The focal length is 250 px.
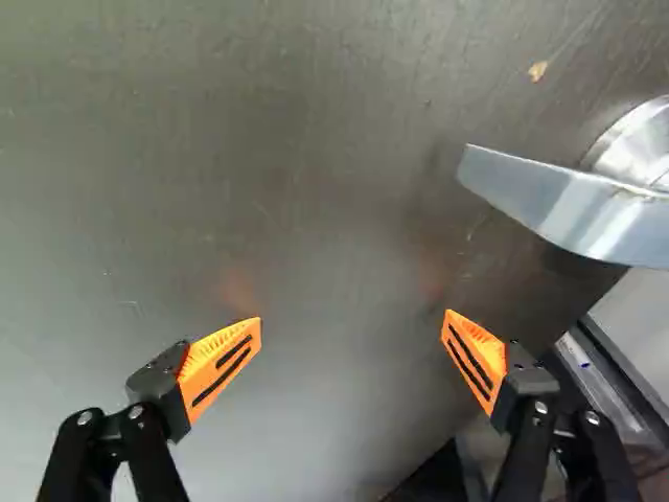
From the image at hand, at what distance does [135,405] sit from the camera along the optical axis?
98 millimetres

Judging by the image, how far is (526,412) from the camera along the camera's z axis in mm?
100

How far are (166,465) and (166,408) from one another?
0.027 meters

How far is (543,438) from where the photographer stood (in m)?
0.091

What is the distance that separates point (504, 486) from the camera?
0.247 ft

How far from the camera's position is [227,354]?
5.77 inches

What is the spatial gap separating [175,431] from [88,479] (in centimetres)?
2.6

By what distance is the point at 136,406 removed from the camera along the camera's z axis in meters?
0.098

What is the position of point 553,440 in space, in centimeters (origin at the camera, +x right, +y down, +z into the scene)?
(8.4, 7.2, 9.7)

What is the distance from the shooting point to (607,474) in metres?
0.078

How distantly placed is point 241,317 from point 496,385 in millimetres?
150

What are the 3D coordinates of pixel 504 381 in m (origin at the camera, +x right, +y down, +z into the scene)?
(0.074, 0.055, 0.113)

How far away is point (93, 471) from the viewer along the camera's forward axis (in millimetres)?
80
